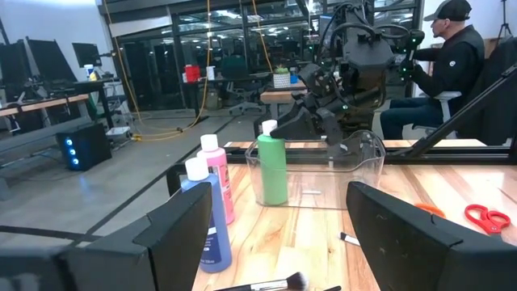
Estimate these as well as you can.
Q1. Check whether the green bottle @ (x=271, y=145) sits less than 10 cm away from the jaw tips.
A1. No

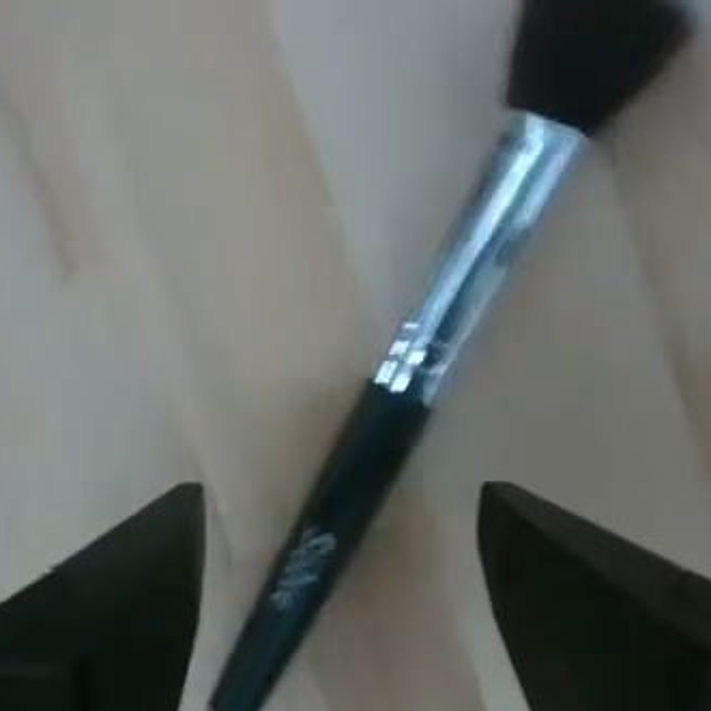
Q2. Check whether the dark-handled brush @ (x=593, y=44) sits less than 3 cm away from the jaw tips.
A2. No

